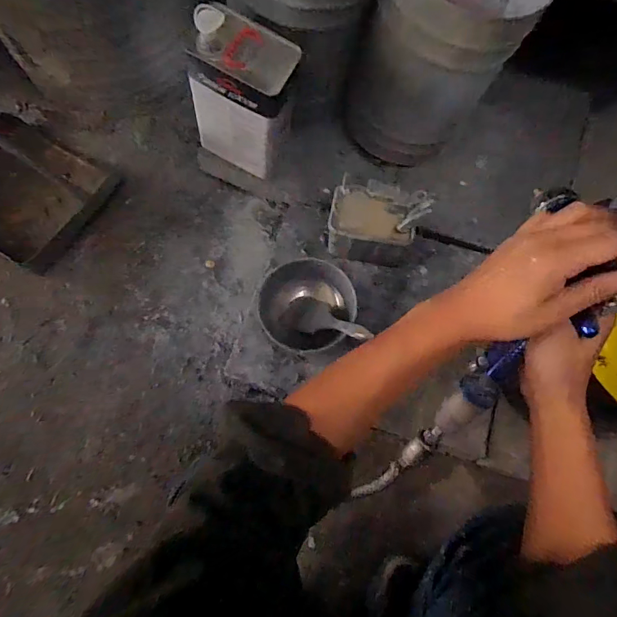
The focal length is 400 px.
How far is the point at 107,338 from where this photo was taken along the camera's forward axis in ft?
2.638

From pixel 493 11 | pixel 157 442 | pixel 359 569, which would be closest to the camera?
pixel 493 11

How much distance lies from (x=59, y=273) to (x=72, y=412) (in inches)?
11.19

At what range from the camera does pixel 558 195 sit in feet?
1.160

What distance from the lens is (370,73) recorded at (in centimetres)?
77.5

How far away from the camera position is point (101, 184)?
85.3 centimetres

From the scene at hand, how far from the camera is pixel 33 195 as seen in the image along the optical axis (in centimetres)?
79.2

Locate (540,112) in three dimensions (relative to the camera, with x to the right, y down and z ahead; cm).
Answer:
(50.0, -42.2, 86.0)

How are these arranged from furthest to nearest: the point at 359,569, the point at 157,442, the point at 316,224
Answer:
1. the point at 316,224
2. the point at 157,442
3. the point at 359,569

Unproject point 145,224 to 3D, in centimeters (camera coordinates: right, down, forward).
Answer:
(-35.8, -18.5, 87.5)

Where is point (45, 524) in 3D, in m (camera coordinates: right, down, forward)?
(-0.453, 0.372, 0.687)

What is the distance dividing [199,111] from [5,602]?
2.913 ft

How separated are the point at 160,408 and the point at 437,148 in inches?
30.34

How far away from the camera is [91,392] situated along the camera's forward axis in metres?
0.780

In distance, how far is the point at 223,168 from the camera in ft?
2.904

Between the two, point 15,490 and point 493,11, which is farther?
point 15,490

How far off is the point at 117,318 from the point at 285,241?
37.5 centimetres

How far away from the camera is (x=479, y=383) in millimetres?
385

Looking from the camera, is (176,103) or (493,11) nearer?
(493,11)

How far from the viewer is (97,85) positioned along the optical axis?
839 millimetres

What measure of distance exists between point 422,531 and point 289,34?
0.883 m

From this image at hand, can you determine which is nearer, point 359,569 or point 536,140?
point 359,569

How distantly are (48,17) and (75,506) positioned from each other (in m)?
0.901
